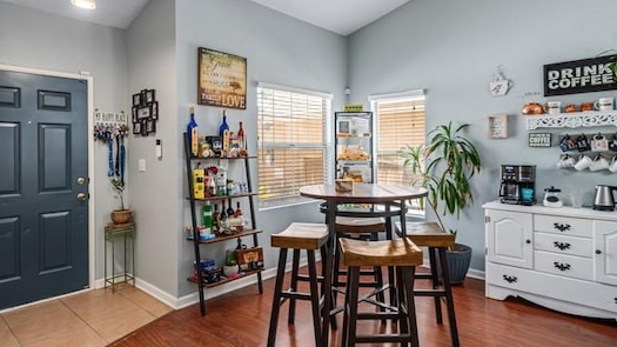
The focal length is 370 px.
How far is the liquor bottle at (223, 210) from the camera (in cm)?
341.0
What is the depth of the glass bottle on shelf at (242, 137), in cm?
354.1
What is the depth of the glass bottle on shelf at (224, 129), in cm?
337.7
